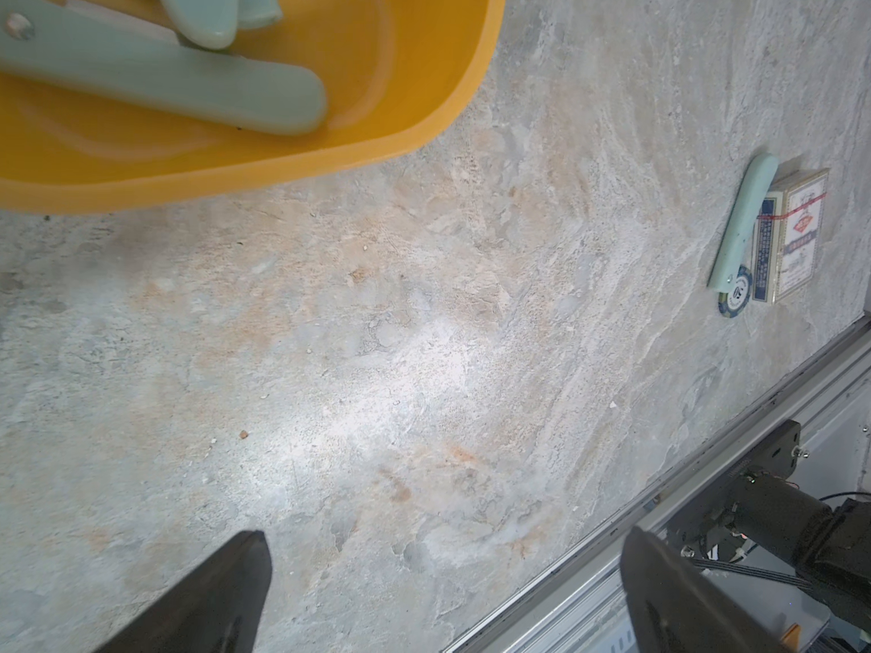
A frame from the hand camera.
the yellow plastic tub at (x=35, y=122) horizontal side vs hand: left
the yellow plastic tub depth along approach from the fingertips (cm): 7.2
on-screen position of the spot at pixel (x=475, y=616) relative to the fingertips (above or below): below
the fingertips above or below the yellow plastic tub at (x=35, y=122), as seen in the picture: below
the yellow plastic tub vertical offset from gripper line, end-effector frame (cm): up 8.8
